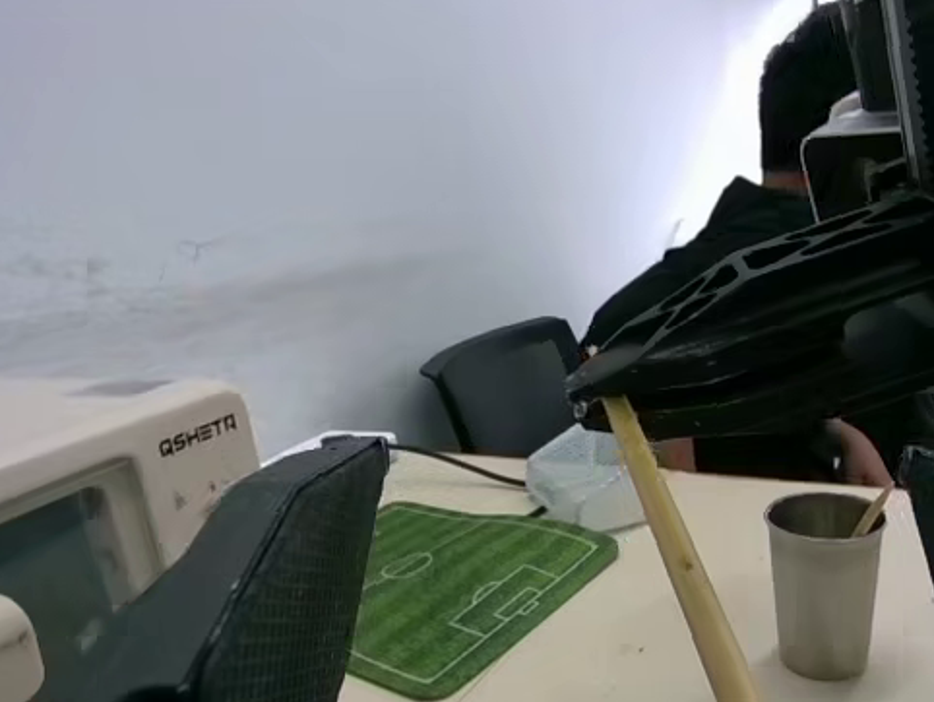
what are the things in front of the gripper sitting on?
a pale tabletop

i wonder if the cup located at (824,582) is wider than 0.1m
nope

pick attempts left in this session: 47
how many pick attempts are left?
47 attempts

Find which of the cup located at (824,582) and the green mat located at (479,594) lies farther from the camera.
the green mat

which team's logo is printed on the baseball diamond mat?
it's a soccer field mat, not baseball

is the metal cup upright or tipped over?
The metal cup is standing upright.

